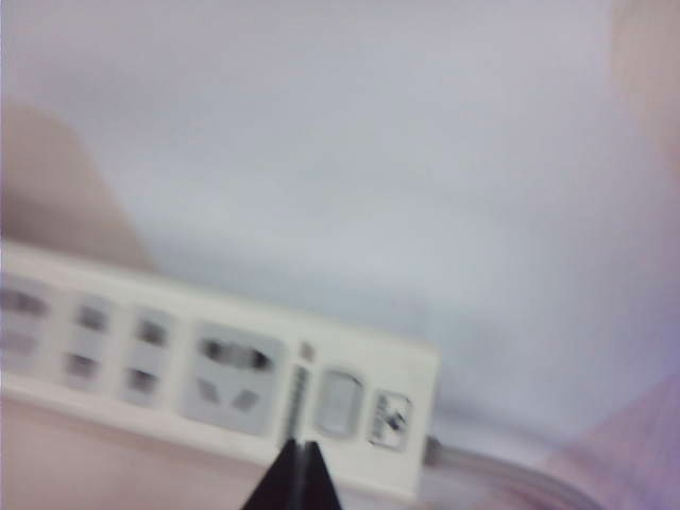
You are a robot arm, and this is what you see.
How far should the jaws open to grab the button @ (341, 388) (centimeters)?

1.4 centimetres

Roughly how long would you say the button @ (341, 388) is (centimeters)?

2.2 centimetres

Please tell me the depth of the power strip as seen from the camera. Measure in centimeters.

17.3 centimetres

